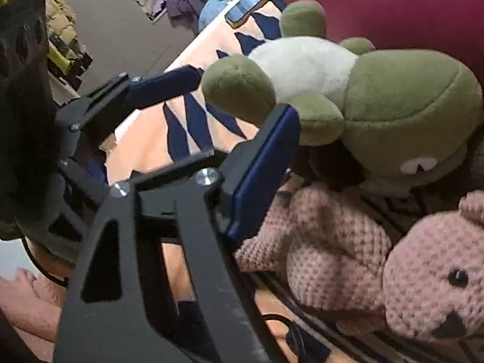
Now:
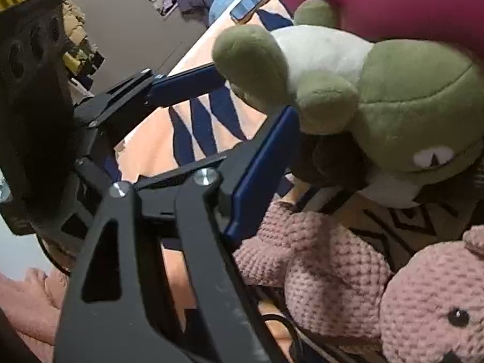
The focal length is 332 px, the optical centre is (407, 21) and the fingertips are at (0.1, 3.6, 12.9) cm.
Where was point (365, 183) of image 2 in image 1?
[360, 178]
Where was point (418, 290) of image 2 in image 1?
[420, 254]
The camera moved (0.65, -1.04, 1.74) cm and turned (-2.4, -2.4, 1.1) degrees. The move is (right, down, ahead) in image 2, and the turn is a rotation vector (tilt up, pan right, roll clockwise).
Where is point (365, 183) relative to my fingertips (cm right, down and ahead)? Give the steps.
Same point in image 1: (360, 178)
Lens distortion: too large to triangulate
Depth ≈ 15.3 cm
Right of the camera ≈ -2.1 cm
Down from the camera ≈ 8.2 cm
Offset = (right, down, depth) − fingertips = (-2.1, 8.2, 15.3) − (0.1, 3.6, 12.9) = (-2.2, 4.6, 2.4) cm
Between the fingers? no
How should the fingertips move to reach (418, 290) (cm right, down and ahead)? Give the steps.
Same point in image 1: (420, 254)
Lens distortion: too large to triangulate
Depth ≈ 8.5 cm
Right of the camera ≈ 0.4 cm
Down from the camera ≈ 9.1 cm
Offset = (right, down, depth) − fingertips = (0.4, 9.1, 8.5) − (0.1, 3.6, 12.9) = (0.3, 5.5, -4.4) cm
Between the fingers? no
